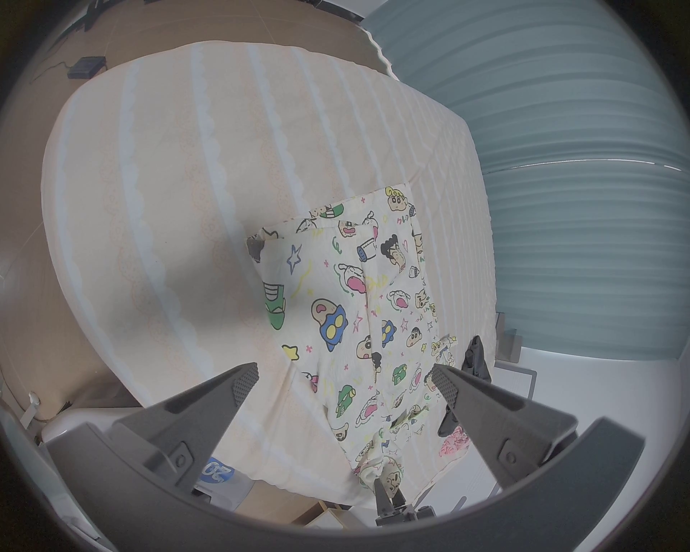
Does the spot at [240, 224] lie farther from the camera than the spot at [224, 380]? Yes.
Does the spot at [320, 297] lie farther from the camera than the spot at [282, 300]? Yes.
What is the distance between the camera and the spot at [389, 268]? Report lengths in cm. Just the number. 27.3
depth of the spot at [404, 188]
Report lengths in cm. Just the number. 29.7
Report the point-to-point distance between the spot at [389, 268] and the spot at [384, 363]. Report lengths in cm. Just the number. 16.3
How far does the camera sit from the spot at [384, 363]? Report lengths in cm. Just the number. 29.8
